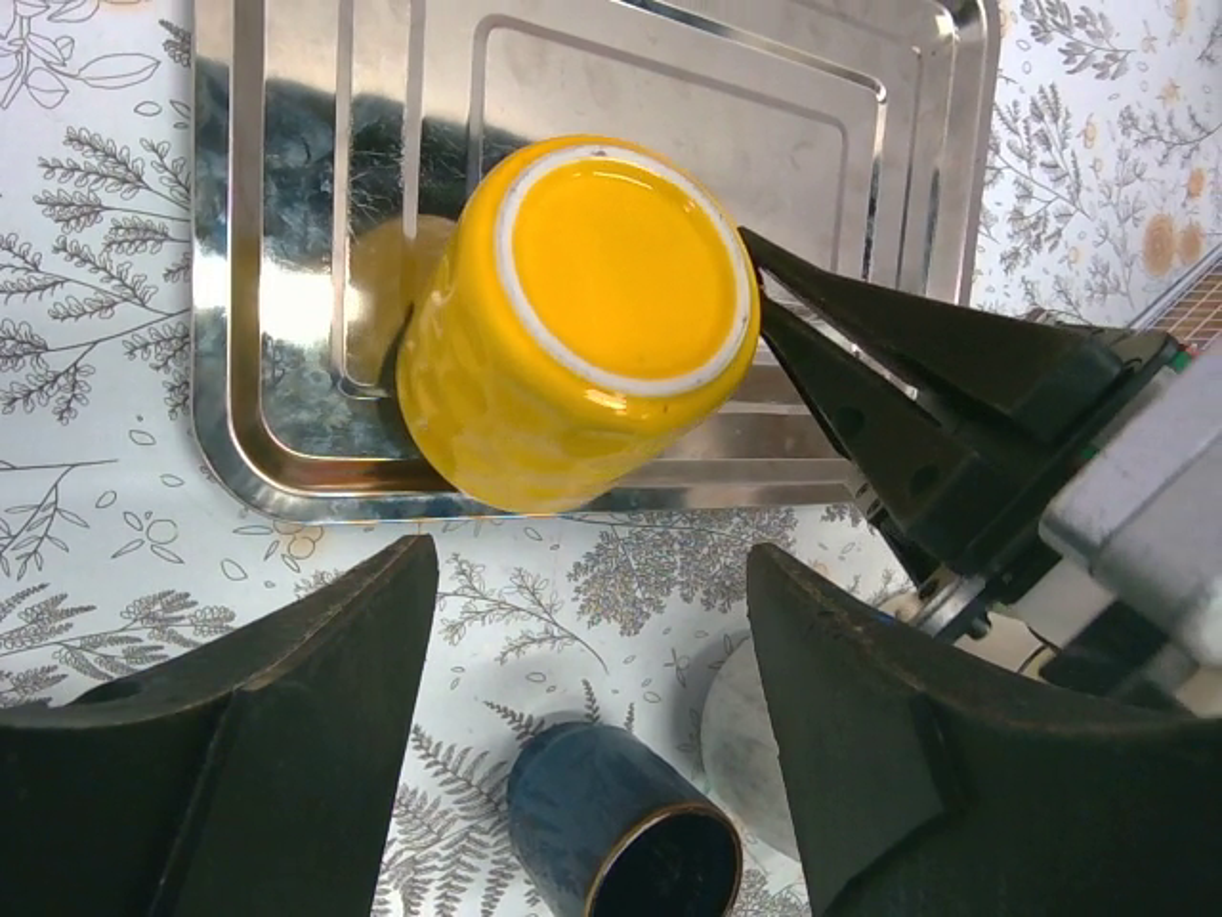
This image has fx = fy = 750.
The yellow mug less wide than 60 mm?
No
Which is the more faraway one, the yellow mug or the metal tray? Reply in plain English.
The metal tray is the farther one.
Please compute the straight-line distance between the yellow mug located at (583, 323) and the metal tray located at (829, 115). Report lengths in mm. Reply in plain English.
224 mm
